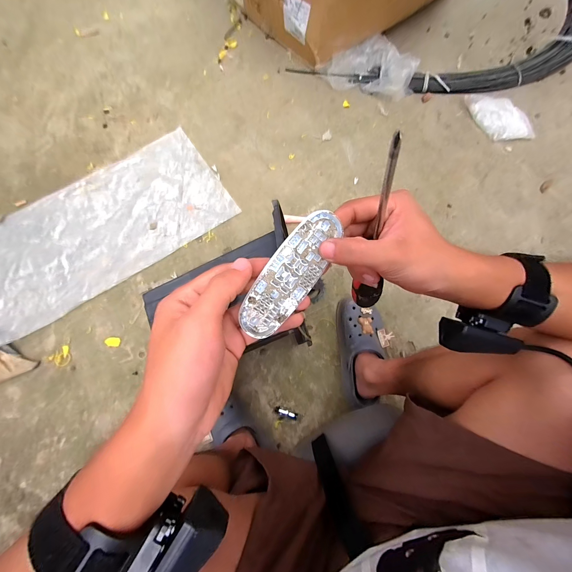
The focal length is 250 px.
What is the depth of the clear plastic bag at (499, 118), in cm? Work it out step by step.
Edge pixels: (464, 97), (534, 137)
Actual size ≈ 26.4 cm
Apparent size = √((534 − 464)² + (137 − 97)²) = 81 px
Depth = focal length × actual size / apparent size = 250 × 26.4 / 81 = 81.5 cm
